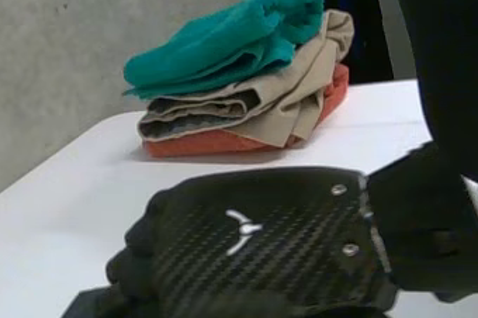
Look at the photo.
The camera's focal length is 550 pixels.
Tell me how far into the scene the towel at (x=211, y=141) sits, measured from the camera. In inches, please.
Depth: 25.4 in.
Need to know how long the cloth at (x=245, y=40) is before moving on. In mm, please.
It's 239 mm long.
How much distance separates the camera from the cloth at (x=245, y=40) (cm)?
It's 56.9 cm away.
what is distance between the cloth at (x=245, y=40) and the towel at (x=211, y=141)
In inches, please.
My estimate is 5.4 in.
